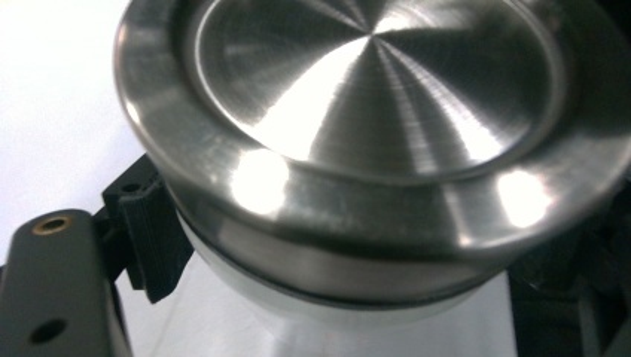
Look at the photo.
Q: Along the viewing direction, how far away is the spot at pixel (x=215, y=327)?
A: 185mm.
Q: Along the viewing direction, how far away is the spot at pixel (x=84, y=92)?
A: 279mm.
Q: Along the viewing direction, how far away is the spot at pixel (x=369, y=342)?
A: 186mm.
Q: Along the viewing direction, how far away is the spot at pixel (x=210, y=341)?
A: 181mm.
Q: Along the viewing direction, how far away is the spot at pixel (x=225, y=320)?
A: 188mm.
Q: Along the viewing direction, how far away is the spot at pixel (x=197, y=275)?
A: 200mm.
